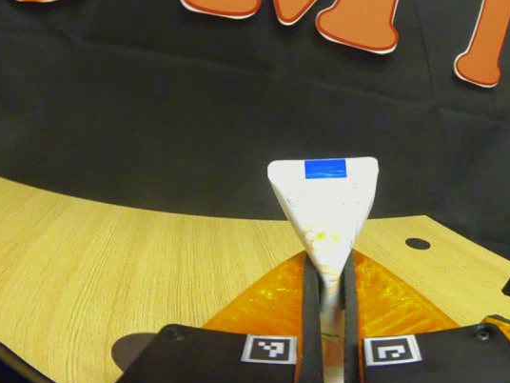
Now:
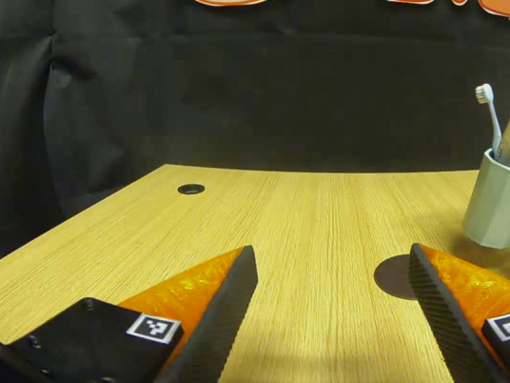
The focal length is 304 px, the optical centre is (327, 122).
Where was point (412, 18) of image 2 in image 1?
[225, 36]
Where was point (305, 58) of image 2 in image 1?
[88, 72]
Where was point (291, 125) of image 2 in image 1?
[72, 148]
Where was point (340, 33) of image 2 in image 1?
[128, 45]
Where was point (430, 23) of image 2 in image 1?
[241, 41]
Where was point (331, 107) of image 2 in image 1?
[111, 132]
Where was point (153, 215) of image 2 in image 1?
out of view
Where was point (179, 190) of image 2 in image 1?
out of view
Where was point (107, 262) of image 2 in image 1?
out of view
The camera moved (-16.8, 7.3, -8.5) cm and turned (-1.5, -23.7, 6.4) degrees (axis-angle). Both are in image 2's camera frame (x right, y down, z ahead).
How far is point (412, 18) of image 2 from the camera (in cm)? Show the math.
Match in image 1: (225, 36)
Lens distortion: too large to triangulate
Depth by eye ≈ 56.0 cm
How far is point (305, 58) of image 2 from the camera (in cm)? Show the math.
Match in image 1: (88, 72)
Lens distortion: too large to triangulate
Depth by eye ≈ 58.1 cm
